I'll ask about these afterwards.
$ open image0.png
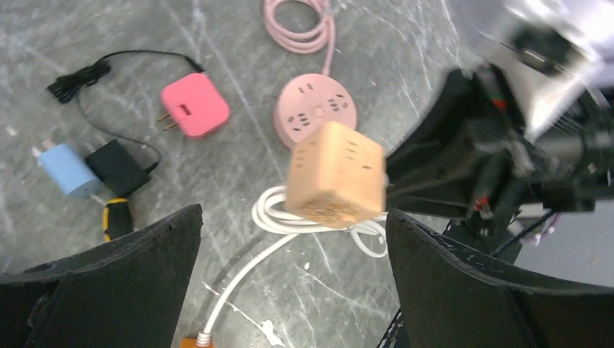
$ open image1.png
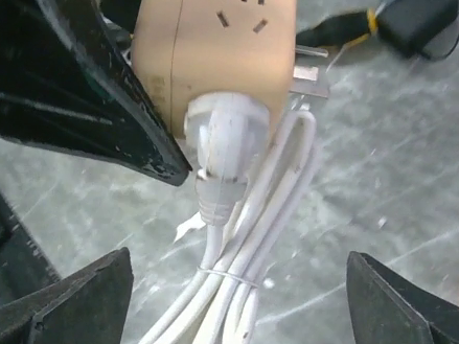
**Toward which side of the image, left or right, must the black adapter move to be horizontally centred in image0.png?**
right

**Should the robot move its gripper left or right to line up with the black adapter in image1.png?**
right

